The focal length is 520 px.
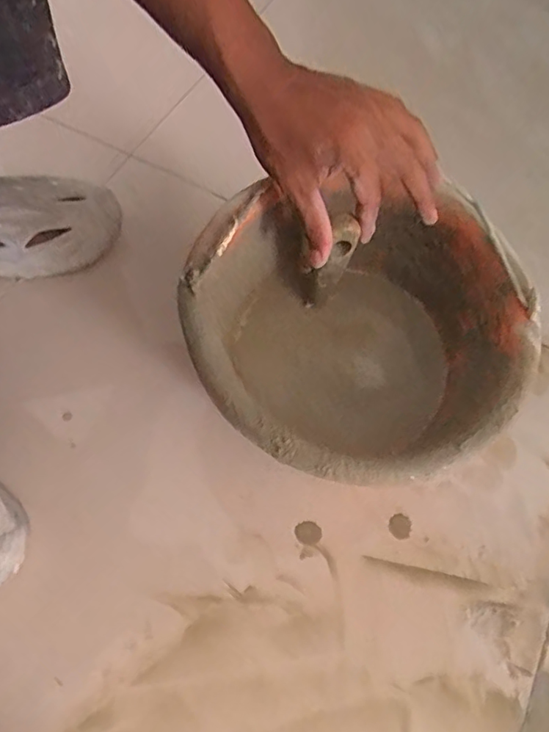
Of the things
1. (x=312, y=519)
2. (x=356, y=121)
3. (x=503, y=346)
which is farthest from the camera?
(x=312, y=519)

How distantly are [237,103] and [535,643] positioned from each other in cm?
47.0

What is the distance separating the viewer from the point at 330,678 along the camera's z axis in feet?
1.31

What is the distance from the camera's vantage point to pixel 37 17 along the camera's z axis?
44.6 centimetres

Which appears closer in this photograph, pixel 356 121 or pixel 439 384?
pixel 356 121

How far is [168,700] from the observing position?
0.38 metres

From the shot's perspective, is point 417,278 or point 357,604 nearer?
point 357,604

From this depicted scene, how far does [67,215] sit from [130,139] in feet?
0.49

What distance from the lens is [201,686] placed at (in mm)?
386

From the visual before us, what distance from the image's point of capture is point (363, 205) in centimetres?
38.5

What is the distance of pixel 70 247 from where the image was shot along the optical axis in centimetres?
54.6

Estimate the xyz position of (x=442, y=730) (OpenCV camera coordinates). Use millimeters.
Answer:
(128, 279, 384)

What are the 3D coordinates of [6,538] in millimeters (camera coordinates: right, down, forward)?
(-204, 131, 388)

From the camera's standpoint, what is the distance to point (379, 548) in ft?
1.46

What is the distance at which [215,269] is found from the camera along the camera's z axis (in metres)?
0.38

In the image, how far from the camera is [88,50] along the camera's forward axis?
1.978 feet

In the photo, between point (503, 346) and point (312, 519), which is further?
point (312, 519)

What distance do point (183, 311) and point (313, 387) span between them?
0.442 ft

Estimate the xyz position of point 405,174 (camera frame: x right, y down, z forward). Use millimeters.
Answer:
(94, -136, 389)

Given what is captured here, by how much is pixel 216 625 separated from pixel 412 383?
0.830ft

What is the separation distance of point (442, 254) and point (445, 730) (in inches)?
14.80

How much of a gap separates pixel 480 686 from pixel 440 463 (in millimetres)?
219

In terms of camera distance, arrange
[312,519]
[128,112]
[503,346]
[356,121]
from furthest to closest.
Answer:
[128,112], [312,519], [503,346], [356,121]
